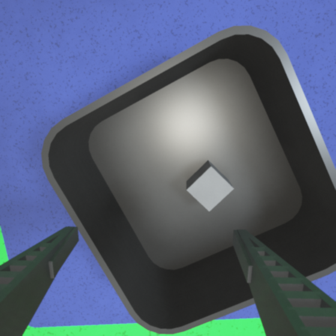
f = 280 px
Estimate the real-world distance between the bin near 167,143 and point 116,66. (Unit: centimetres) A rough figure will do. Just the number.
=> 8
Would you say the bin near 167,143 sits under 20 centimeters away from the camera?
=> No.
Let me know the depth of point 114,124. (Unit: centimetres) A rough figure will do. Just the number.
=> 26
